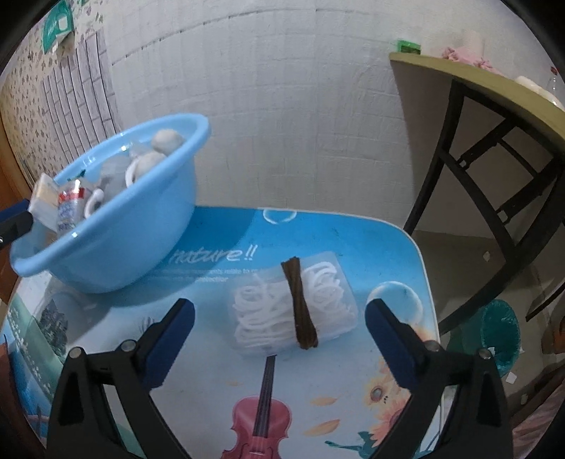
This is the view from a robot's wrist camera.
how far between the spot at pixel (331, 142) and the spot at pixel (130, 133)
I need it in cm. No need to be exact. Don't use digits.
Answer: Fifty-four centimetres.
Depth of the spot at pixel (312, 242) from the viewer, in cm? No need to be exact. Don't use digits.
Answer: Nineteen centimetres.
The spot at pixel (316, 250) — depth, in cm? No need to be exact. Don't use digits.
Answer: Nineteen centimetres.
